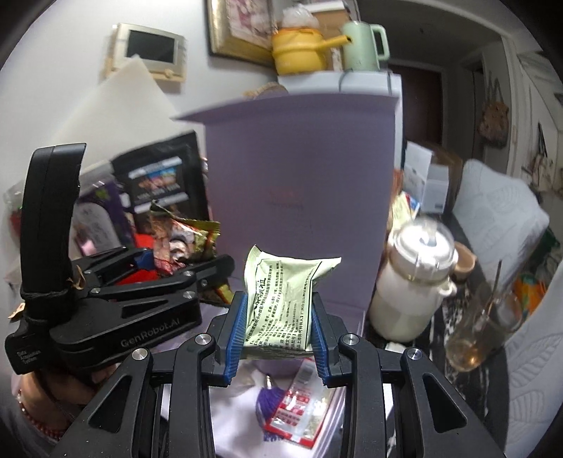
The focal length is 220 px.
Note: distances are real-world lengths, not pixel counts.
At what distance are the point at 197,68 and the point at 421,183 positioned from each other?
747mm

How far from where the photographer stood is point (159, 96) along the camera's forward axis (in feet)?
1.18

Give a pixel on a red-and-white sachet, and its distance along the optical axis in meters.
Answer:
(303,412), 0.179 meters

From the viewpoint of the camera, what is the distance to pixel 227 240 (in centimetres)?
28.9

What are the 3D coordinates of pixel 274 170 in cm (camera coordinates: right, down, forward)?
(-0.3, -7.4, 21.9)

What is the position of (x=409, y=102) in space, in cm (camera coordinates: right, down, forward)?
(202.4, -211.8, 235.8)

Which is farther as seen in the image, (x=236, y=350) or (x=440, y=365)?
(x=440, y=365)

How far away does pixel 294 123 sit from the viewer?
0.19 metres

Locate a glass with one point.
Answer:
(482, 328)

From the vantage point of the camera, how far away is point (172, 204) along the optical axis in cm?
28.3

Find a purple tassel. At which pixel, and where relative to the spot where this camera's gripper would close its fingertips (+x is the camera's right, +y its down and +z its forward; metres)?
(269,402), offset (-0.009, 0.149, 0.070)

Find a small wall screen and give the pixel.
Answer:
[150,49]

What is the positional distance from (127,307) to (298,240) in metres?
0.19

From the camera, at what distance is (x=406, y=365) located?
58 mm

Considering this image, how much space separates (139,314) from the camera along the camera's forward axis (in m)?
0.09

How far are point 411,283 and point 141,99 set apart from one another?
0.57 meters

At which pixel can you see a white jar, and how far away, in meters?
[412,282], 0.195 meters

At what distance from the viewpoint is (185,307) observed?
0.346ft

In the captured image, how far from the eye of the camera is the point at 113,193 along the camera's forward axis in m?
0.18

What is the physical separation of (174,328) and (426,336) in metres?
0.32

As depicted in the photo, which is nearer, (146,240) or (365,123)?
(365,123)

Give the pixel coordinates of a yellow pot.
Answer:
[299, 49]

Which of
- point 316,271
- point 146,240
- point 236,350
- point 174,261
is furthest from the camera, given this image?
point 146,240
